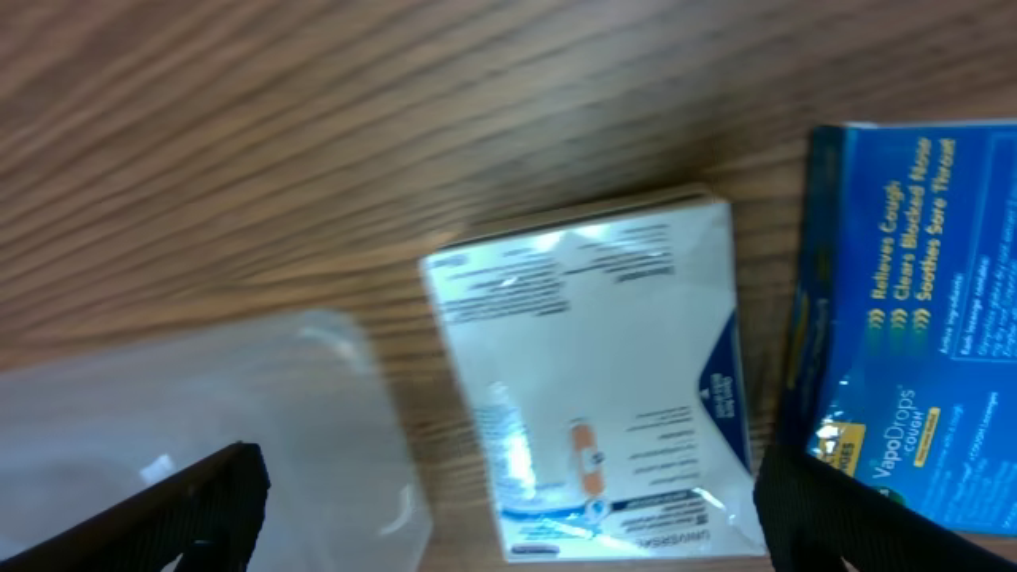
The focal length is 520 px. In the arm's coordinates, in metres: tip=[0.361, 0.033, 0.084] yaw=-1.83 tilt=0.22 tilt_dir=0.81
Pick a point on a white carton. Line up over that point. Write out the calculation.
White carton: at (583, 293)
Where the gripper would land: (540, 353)
Gap right in the picture ~ 0.012 m
Gap up in the picture ~ 0.018 m
Picture right, in the arm's axes = (cos(yaw), sin(yaw)) = (cos(-1.83), sin(-1.83)) = (-0.256, -0.967)
Picture up, in the arm's axes = (-sin(yaw), cos(yaw)) = (0.967, -0.256)
Move = gap right * picture right + gap up * picture up = 0.012 * (-0.256, -0.967) + 0.018 * (0.967, -0.256) = (0.014, -0.016) m
Goal = tip + move = (0.361, 0.033) + (0.014, -0.016) = (0.375, 0.017) m
Distance to move = sqrt(0.014**2 + (-0.016)**2) = 0.021 m
Lined up before the move (within 0.02 m)? 0.021 >= 0.02, so no
